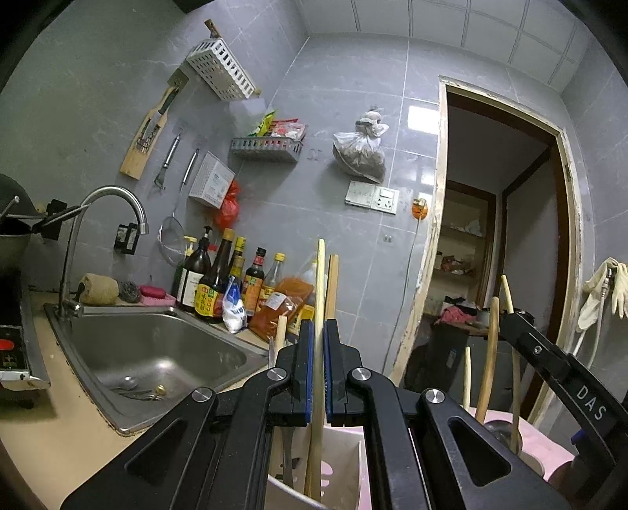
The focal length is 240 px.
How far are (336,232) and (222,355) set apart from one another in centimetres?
50.4

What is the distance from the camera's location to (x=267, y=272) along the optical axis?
2.634 feet

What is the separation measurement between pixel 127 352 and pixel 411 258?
84.0cm

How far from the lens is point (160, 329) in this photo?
524mm

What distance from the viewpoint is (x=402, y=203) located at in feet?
2.418

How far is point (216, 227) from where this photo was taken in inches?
32.23

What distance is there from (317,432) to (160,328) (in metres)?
0.604

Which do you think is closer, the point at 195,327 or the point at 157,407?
the point at 157,407

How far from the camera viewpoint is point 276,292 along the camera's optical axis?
69.0 cm

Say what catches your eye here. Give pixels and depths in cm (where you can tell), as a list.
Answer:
- curved tap [70,247]
- steel sink [157,353]: 51.0 cm
- pale wooden chopstick [320,283]
- white utensil holder [342,467]

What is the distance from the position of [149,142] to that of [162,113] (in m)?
0.089

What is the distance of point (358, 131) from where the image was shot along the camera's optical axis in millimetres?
733

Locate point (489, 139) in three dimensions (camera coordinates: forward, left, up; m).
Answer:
(1.322, -1.356, 0.974)

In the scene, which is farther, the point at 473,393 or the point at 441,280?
the point at 441,280

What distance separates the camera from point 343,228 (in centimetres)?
77.2

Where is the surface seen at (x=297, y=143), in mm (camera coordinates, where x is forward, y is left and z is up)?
(784, 63, 433)

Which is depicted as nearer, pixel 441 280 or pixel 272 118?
pixel 272 118

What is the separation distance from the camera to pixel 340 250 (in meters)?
0.765
